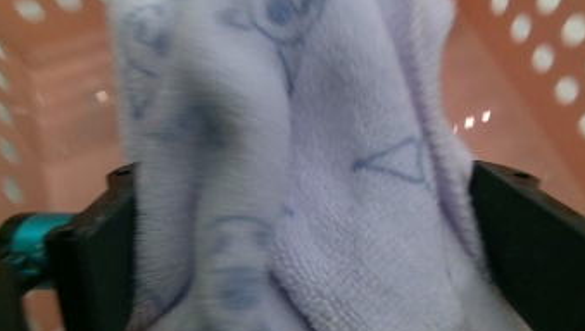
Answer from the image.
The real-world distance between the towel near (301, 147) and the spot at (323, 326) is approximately 0.04 metres.
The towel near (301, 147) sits 0.09 metres from the camera.
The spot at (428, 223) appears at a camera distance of 0.08 metres.
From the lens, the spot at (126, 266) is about 0.08 metres away.
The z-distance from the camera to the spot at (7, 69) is 0.14 metres.
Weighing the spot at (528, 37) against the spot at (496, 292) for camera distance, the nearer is the spot at (496, 292).
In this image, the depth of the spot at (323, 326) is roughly 0.07 metres.
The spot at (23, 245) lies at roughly 0.07 metres from the camera.
